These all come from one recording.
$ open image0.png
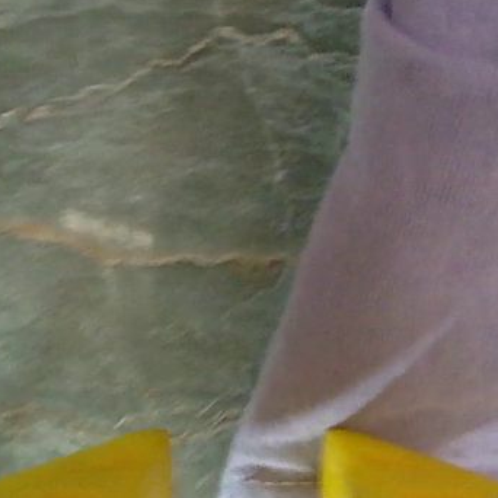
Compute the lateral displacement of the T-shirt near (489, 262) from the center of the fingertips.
right: 3.7 centimeters
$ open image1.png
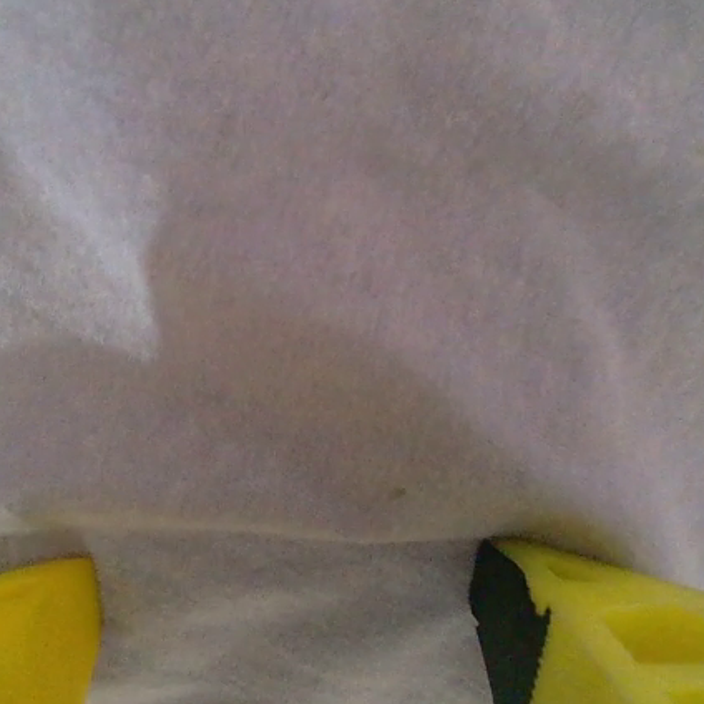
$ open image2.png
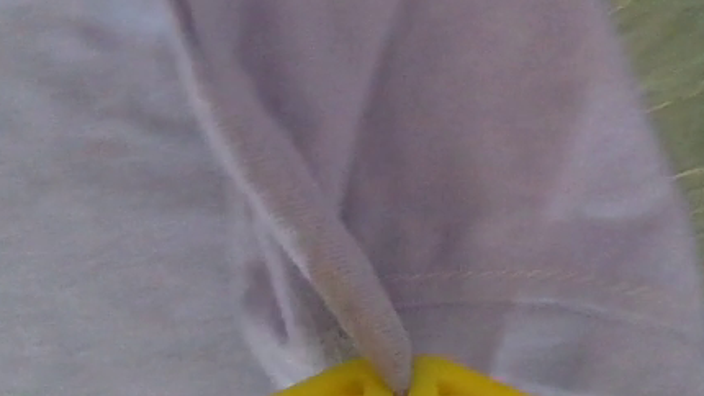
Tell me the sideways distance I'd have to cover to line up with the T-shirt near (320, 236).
left: 1.6 centimeters
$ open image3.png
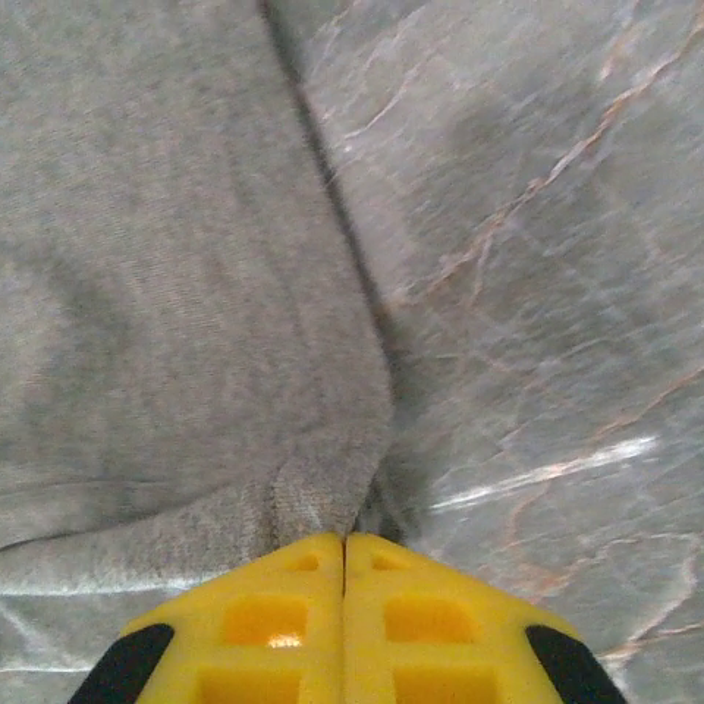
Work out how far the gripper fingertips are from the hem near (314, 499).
around 3.2 centimeters
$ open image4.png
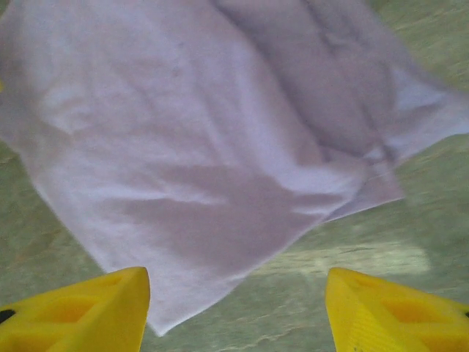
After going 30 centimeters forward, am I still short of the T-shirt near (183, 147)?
no
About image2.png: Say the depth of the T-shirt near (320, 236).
around 11.1 centimeters
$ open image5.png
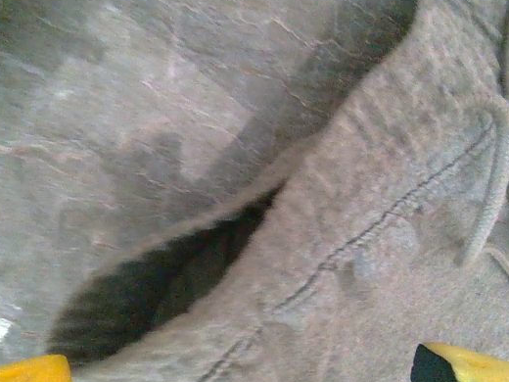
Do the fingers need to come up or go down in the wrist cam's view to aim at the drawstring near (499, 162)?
up
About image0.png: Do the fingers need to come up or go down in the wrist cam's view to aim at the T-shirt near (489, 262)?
up
